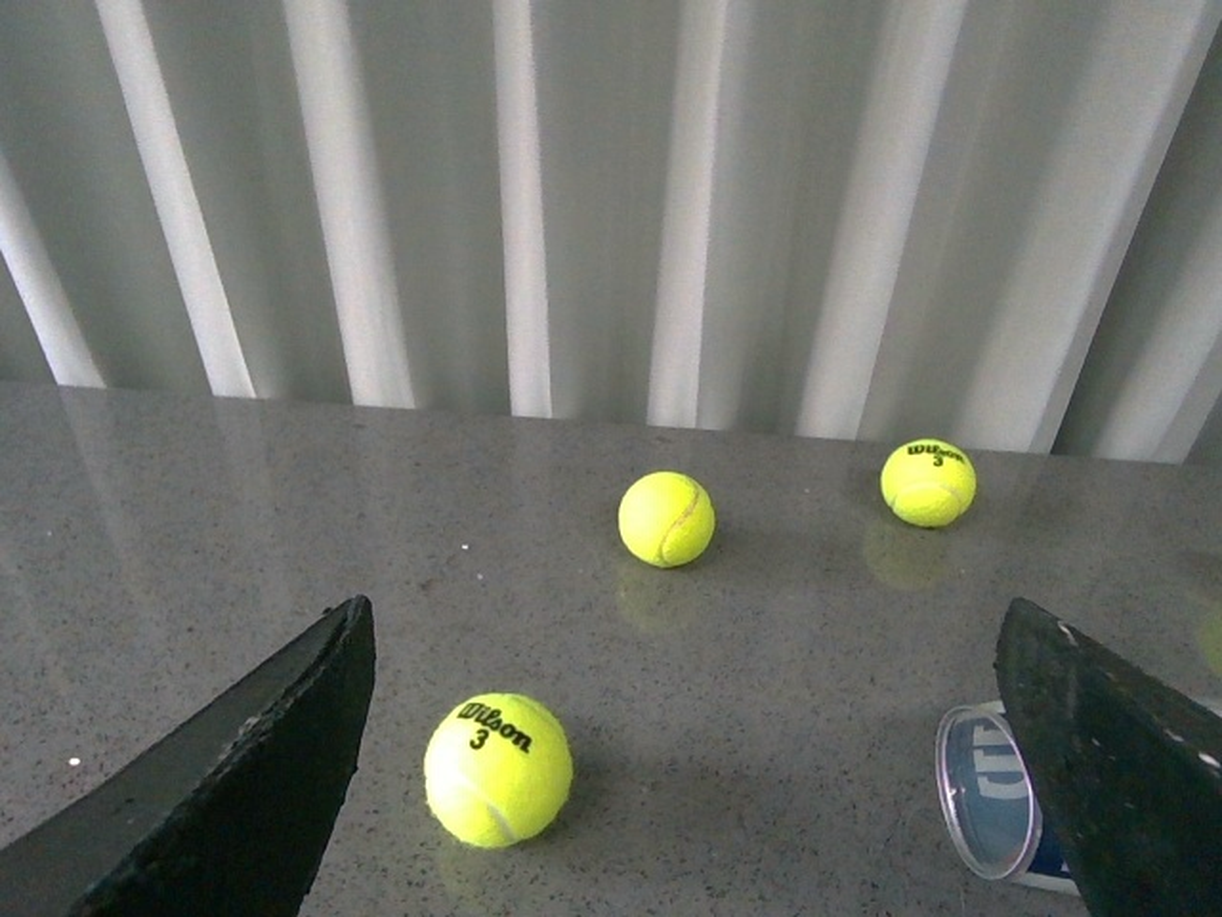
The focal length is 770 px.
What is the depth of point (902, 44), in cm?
54.2
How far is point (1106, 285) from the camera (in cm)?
61.7
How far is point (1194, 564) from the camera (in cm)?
57.6
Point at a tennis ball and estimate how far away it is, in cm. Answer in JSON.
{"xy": [499, 763], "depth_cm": 33.0}
